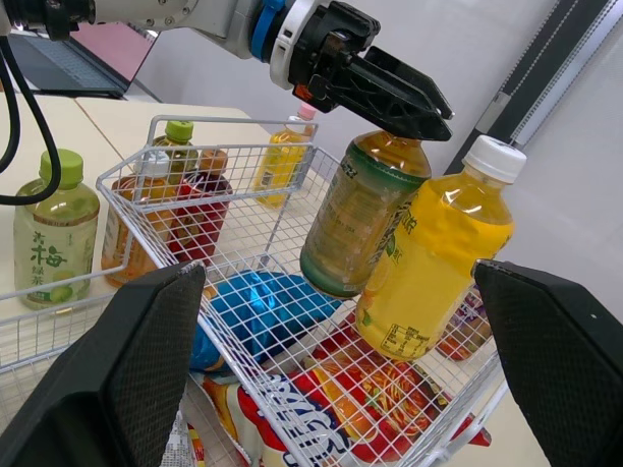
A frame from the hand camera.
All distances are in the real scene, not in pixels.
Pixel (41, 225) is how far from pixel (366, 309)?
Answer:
266 millimetres
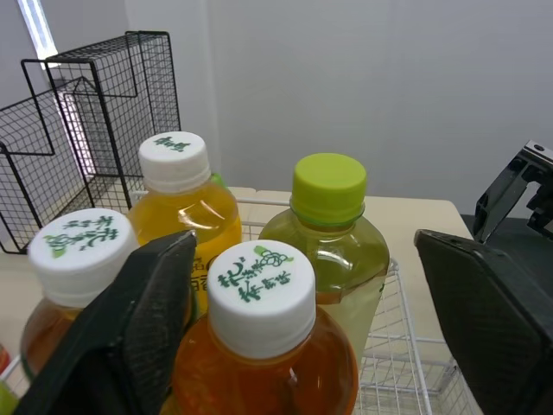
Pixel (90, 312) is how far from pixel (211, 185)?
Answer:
115 millimetres
